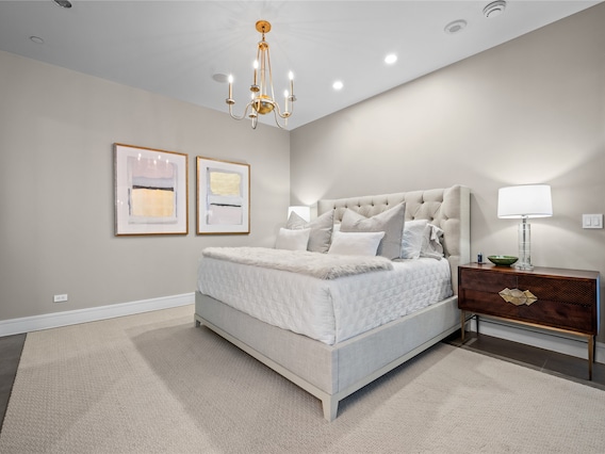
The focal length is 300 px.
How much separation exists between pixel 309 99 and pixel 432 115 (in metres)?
1.62

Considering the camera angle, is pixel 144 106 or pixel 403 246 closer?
pixel 403 246

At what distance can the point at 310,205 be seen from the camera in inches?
198

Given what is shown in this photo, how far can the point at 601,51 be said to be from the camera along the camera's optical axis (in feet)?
7.99

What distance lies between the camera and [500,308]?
2.53m

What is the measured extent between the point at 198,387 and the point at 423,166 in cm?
316

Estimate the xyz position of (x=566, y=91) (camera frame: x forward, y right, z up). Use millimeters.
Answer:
(2605, 2225, 1148)

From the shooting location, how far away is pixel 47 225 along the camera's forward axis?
3180 millimetres

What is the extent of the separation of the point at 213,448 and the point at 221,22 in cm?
303

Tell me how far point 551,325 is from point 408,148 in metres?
2.27

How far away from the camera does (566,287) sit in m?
2.20

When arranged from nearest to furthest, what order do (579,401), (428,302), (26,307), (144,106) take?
(579,401)
(428,302)
(26,307)
(144,106)

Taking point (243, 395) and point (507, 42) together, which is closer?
point (243, 395)

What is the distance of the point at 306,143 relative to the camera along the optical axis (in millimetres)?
5103

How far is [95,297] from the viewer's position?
136 inches

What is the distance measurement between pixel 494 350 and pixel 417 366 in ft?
2.77

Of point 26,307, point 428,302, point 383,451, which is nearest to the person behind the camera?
point 383,451

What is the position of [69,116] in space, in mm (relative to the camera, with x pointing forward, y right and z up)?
(3313, -2578, 1220)

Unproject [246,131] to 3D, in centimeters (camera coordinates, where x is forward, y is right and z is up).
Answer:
(483, -90, 152)

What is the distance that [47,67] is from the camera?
318 cm

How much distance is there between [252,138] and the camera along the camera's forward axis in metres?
4.91

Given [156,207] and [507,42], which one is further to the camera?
[156,207]

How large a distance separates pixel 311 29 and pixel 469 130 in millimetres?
1880
